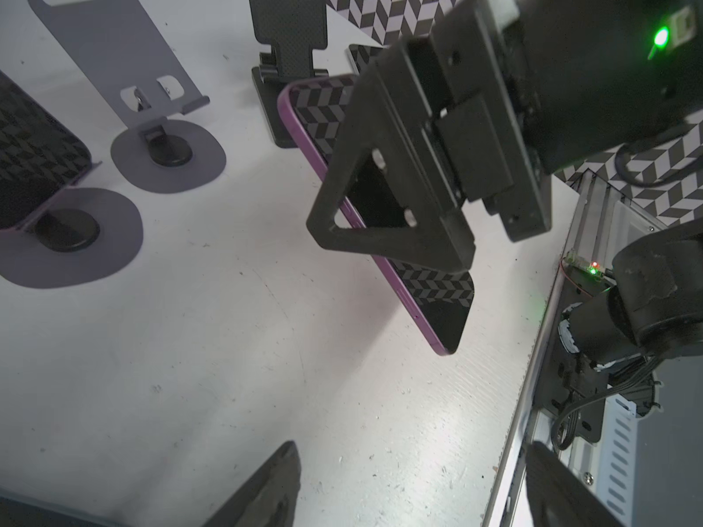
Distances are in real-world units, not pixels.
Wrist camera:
Operator: The spot at [156, 505] from the spot at [68, 304], distance?
Robot: around 14.2 cm
Operator: Quick one: depth of the spot at [328, 149]?
Robot: around 13.6 cm
Operator: How far away does the spot at [72, 316] sit from the point where this was shot?
Robot: around 24.1 cm
Operator: Depth of the spot at [68, 304] minus depth of the spot at [156, 505]?
Robot: around 5.3 cm
Operator: Do you think the spot at [96, 55] or the spot at [448, 243] is closer to the camera?
Robot: the spot at [448, 243]
